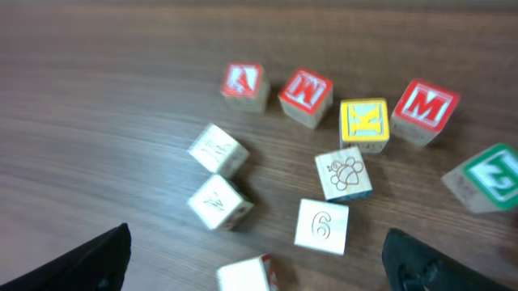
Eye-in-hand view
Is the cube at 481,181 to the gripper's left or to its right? Right, as far as I can tell.
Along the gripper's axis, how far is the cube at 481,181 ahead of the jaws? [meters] 0.059 m or so.
